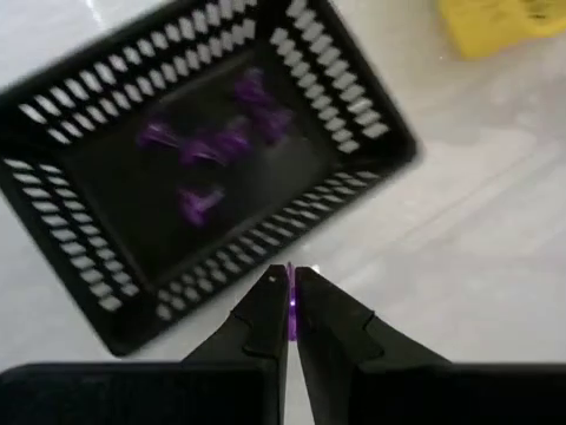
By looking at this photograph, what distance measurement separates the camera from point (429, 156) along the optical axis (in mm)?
237

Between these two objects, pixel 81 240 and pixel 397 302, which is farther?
pixel 397 302

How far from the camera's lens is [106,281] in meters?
0.16

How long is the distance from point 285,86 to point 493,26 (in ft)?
0.36

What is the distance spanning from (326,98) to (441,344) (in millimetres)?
157

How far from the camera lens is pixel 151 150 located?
0.20 m

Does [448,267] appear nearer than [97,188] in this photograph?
No

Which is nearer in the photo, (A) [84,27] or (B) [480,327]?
(A) [84,27]

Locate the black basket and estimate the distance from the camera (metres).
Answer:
[31,118], 0.154 metres

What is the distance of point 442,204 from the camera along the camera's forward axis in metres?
0.24

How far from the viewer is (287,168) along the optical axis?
0.21 meters

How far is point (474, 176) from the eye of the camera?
24.2cm

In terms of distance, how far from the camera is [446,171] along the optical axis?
238mm

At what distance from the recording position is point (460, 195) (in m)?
0.24

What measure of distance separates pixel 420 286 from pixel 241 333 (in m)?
0.19

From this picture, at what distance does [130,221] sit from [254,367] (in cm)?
17.5

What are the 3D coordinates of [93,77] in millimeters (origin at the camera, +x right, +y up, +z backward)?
(-81, 58, -157)

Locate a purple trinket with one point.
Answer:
[291,309]

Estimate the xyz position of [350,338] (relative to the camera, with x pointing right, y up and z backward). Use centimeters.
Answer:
(1.2, -2.2, -6.7)
